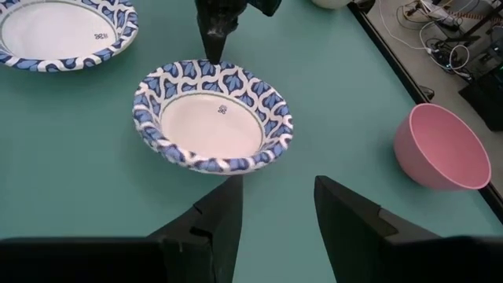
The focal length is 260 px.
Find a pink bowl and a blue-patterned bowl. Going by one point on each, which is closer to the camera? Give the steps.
Pink bowl: pixel (442, 158), depth ≈ 44.8 cm
Blue-patterned bowl: pixel (212, 116), depth ≈ 35.0 cm
Comparison: 35.0 < 44.8
Closer: blue-patterned bowl
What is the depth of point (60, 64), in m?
0.29
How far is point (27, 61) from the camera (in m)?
0.28
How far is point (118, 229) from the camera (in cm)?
25.9
